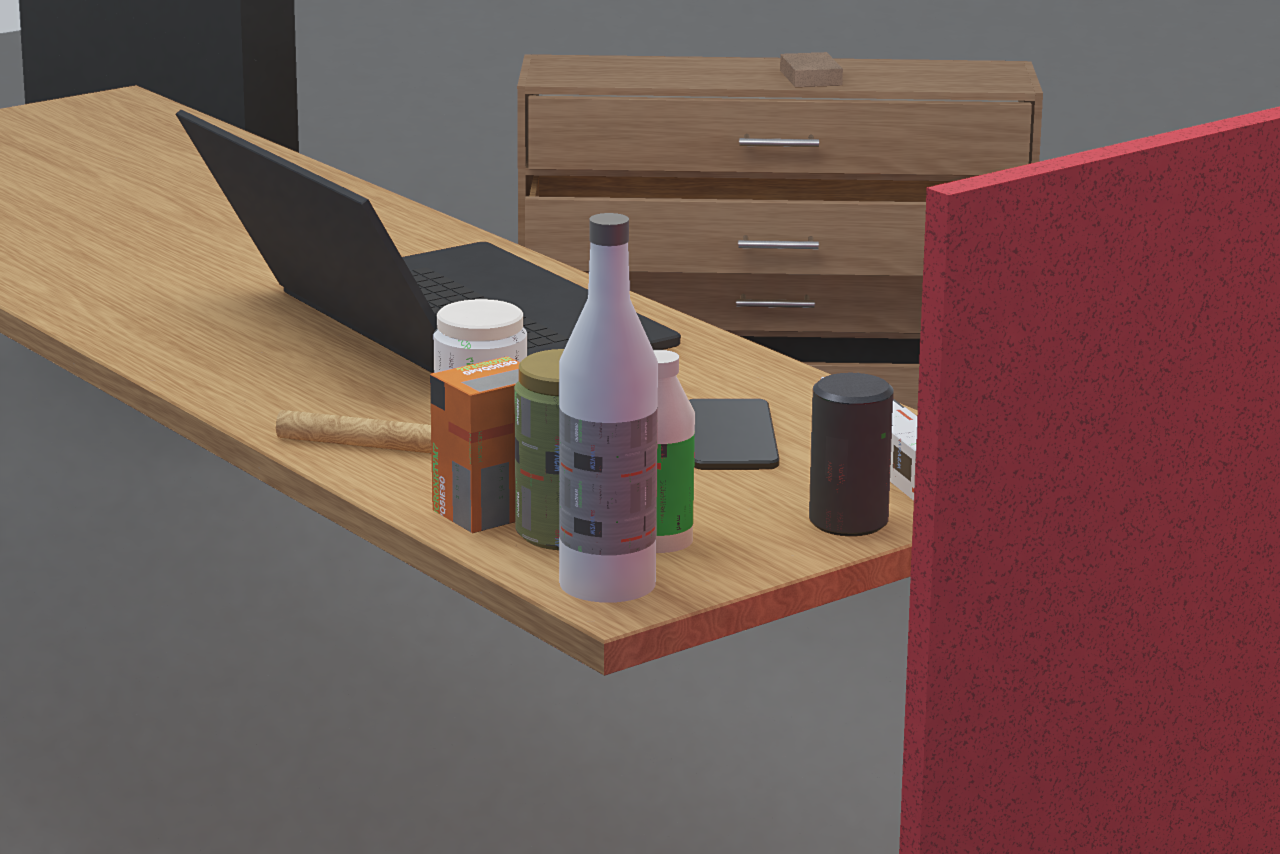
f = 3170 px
How far is the phone located at (734, 434) from me, looking through this camera, in meters?
Answer: 2.80 metres
Which is the more distant of the point at (70, 463) and the laptop located at (364, 265)?
Answer: the point at (70, 463)
The bottle located at (608, 434) — depth, in meters?
Answer: 2.43 metres
Can you see whether the point at (745, 421) or the point at (1195, 28) is farther from the camera?
Answer: the point at (1195, 28)
Compute the depth of the point at (532, 342) in camera coordinates. Answer in meters.
Answer: 3.01 metres
